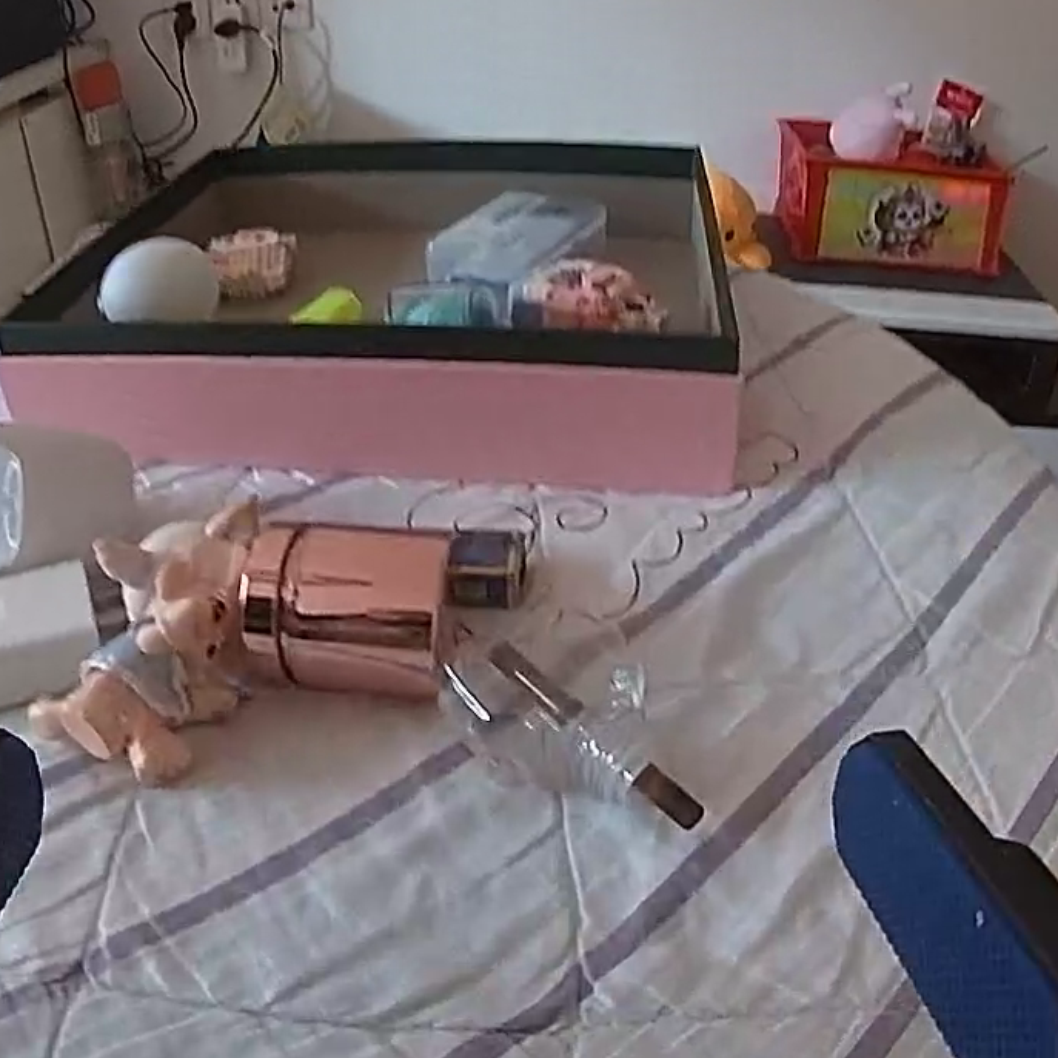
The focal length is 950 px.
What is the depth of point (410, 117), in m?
1.447
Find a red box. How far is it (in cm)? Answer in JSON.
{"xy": [923, 211], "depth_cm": 118.0}
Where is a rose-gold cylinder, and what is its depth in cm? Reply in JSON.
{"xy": [341, 609], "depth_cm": 23.7}
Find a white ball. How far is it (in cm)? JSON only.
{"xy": [153, 281], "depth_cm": 35.3}
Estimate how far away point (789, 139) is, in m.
1.296
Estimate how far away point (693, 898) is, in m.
0.192
